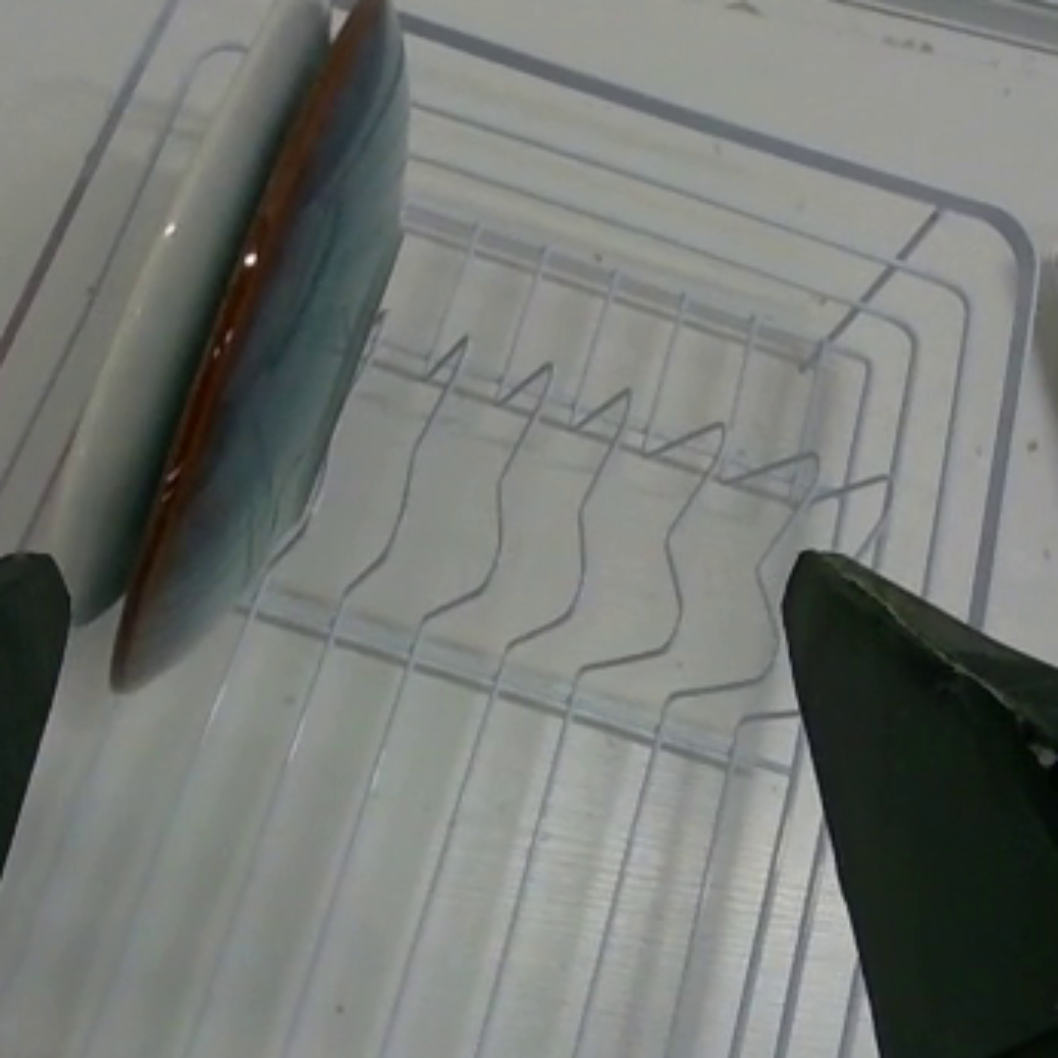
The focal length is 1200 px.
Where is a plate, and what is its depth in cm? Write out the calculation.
Pixel: (105, 484)
Edge pixels: (138, 272), (218, 302)
Apparent size = sqrt((218 - 138)^2 + (302 - 272)^2) = 85 px
Physical size ≈ 1.7 cm
Depth = focal length * physical size / apparent size = 1200 * 1.7 / 85 = 24.0 cm
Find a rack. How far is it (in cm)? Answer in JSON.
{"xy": [444, 873], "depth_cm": 41.7}
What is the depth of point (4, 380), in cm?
46.0
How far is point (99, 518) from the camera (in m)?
0.252
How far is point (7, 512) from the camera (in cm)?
44.3
